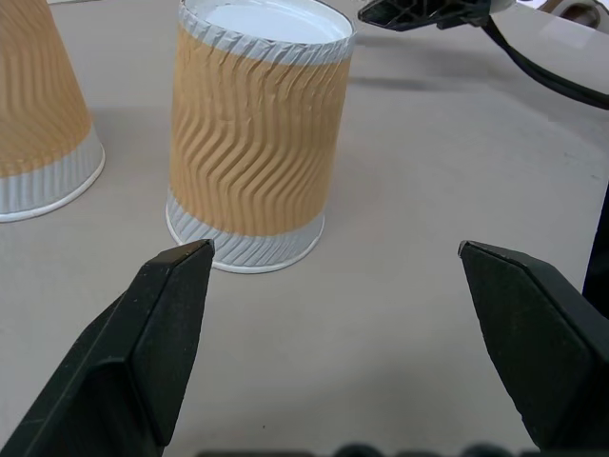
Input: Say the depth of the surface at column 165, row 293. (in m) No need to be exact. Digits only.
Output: 0.07
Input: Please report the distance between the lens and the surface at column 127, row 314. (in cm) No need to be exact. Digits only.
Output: 6
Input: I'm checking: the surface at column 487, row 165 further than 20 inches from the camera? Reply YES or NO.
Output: NO
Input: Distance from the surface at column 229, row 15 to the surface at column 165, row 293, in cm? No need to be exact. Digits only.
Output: 9
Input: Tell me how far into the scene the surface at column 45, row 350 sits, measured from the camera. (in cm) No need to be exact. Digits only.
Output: 12
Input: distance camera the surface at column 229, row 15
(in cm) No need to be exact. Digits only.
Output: 11
